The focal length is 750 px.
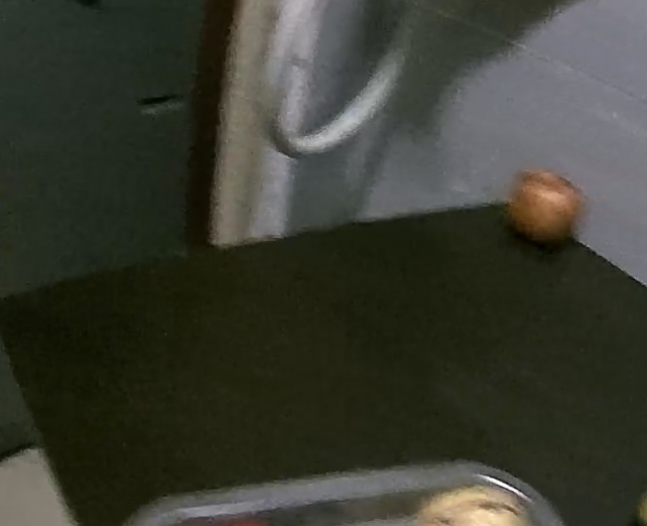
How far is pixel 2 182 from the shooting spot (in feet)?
3.461

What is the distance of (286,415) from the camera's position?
0.391 m

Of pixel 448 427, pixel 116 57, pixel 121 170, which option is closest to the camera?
pixel 448 427

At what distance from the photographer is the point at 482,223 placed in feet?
2.058

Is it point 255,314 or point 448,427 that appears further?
point 255,314

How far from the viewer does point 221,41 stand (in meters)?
0.831

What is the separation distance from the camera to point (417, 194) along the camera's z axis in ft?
2.675

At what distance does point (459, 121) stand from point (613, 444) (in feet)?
1.404

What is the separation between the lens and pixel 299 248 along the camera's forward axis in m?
0.546

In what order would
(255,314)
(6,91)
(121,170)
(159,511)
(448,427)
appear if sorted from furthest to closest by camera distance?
1. (121,170)
2. (6,91)
3. (255,314)
4. (448,427)
5. (159,511)

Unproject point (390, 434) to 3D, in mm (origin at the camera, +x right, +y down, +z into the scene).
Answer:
(35, 90, 386)

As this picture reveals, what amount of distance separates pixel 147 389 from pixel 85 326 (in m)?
0.070

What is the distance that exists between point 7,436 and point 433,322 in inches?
41.39

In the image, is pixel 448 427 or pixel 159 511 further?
pixel 448 427

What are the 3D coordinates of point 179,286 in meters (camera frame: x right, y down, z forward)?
(-0.094, 0.013, 0.484)

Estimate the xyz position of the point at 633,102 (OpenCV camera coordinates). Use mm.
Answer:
(245, -139, 568)

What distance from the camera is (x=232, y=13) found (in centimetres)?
80.3

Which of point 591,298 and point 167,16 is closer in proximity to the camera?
point 591,298

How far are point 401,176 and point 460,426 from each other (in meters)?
0.472

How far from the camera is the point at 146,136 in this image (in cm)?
117.5

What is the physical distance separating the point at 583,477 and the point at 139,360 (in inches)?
10.08

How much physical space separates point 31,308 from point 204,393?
5.32 inches

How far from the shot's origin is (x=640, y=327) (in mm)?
519
